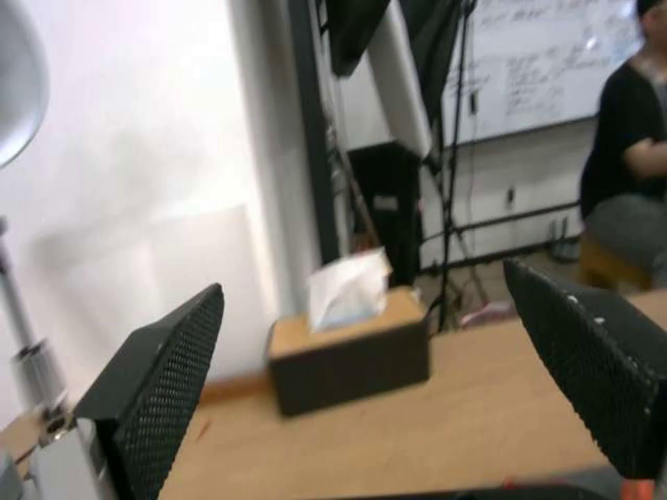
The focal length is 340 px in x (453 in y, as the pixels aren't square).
Query: What is the direct line distance between point x=638, y=352 and point x=134, y=114? In inches, please.
Result: Roughly 22.9 inches.
Query: What is the direct line distance between the tissue box at pixel x=347, y=348 and point x=450, y=353? In inches, please.
Result: Roughly 7.2 inches.
Query: What is the direct line distance between point x=62, y=118 and point x=572, y=92? In inches, please.
Result: Roughly 106.2 inches.
Query: What is the direct line distance between point x=572, y=108 and point x=28, y=349? In inches, please.
Result: Roughly 110.5 inches.
Query: From where the camera sits, does the tissue box at pixel x=347, y=348 lie nearer than point x=450, y=353? Answer yes or no.
Result: Yes.
Query: Which is more close to camera, point x=638, y=352 or point x=62, y=118?
Result: Point x=638, y=352.
Query: I need to know: is point x=572, y=92 over 37 inches from the camera? Answer yes or no.
Result: Yes.
